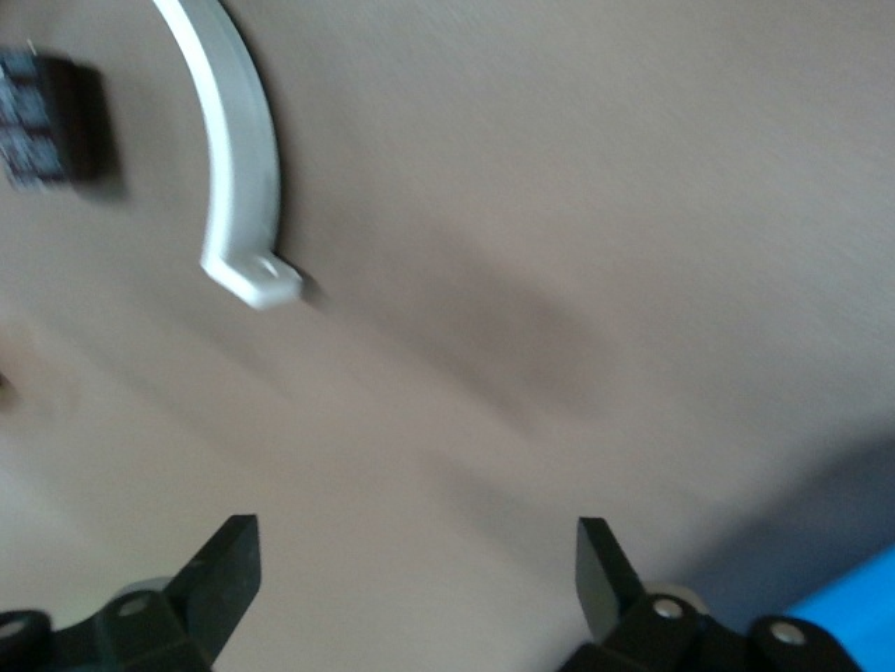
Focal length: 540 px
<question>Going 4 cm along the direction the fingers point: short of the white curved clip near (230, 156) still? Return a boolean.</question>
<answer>false</answer>
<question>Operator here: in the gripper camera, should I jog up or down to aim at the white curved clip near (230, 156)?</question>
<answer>up</answer>
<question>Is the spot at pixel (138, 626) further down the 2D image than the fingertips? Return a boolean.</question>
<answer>true</answer>
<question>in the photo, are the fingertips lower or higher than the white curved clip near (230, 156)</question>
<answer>lower</answer>
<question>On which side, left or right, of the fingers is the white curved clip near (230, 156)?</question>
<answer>left</answer>
